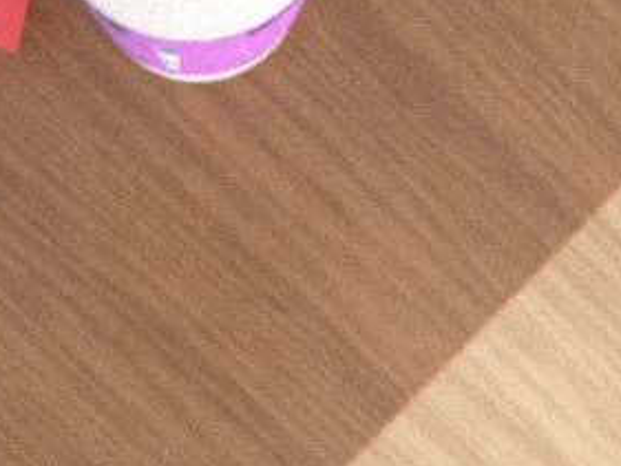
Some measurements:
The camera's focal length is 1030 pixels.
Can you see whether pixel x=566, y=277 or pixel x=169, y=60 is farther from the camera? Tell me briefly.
Farther: pixel x=566, y=277
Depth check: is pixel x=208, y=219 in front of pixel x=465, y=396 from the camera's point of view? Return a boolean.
True
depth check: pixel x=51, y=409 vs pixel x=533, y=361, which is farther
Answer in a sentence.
That would be pixel x=533, y=361.
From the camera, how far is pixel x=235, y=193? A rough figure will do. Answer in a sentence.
I'd estimate 320 mm.
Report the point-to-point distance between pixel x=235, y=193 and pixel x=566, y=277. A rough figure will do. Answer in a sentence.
They're about 752 mm apart.
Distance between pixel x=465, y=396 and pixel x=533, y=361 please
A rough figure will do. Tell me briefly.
About 75 mm.
